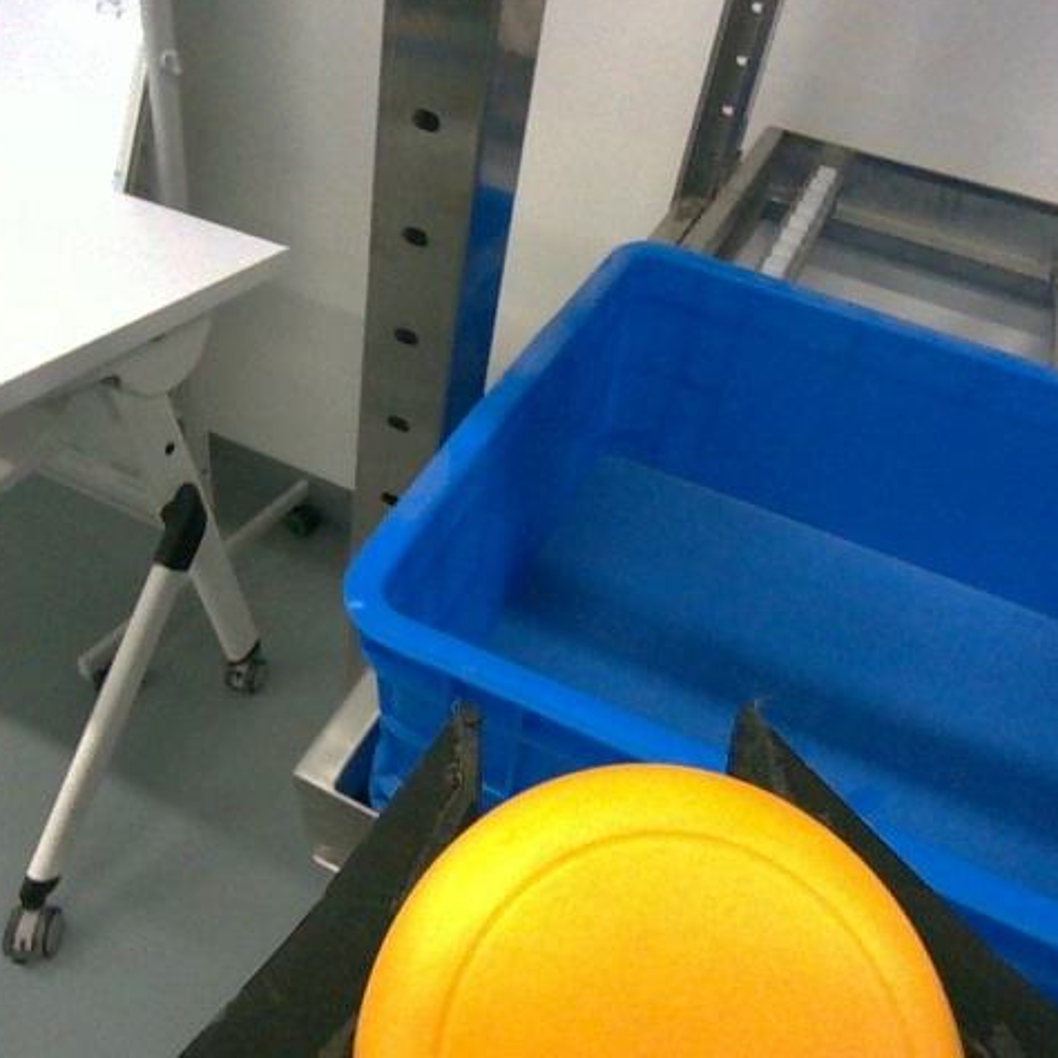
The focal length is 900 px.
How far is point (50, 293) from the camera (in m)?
0.822
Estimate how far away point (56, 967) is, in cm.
104.8
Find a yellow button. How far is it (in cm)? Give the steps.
Location: (659, 925)
Edge pixels: (398, 910), (905, 910)
Span in the image = 905 - 398 = 507 px
Physical span ≈ 3.7 cm
Depth = focal length × physical span / span in the image = 900 × 3.7 / 507 = 6.6 cm
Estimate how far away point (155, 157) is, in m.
1.053
